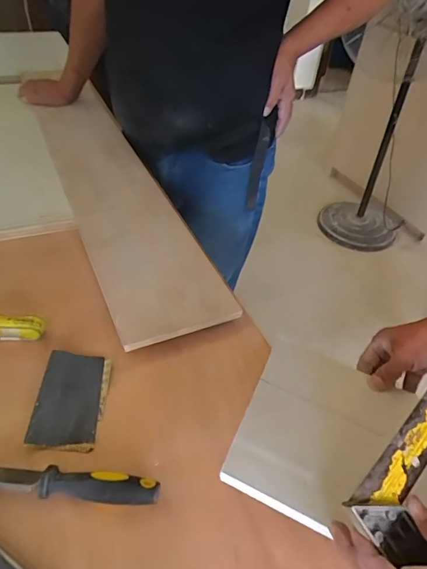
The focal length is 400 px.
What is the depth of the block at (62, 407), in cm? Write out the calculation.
Opposite edges: (82, 354), (57, 450)
Real size ≈ 11.8 cm
Size in the image = √((82 − 57)² + (450 − 354)²) = 99 px
Depth = focal length × real size / size in the image = 400 × 11.8 / 99 = 47.7 cm
